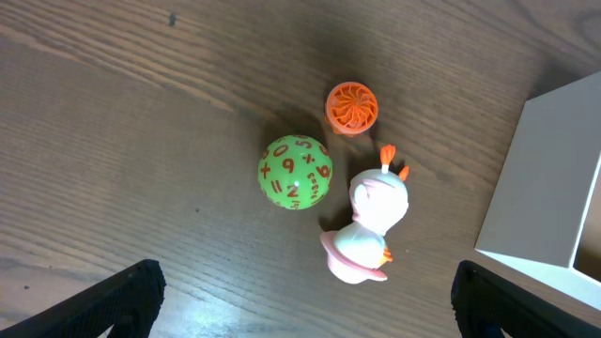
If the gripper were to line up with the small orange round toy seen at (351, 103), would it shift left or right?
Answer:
Going by the photo, right.
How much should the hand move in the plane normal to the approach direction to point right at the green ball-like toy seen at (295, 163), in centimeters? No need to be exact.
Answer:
Move the gripper 1cm left and 3cm down.
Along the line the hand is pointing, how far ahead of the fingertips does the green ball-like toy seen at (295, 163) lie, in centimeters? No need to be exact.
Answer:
The green ball-like toy seen at (295, 163): 15cm.
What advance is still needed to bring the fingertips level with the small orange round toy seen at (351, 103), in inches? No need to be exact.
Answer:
Around 9in forward.
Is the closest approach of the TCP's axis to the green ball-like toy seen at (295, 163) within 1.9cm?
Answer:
no
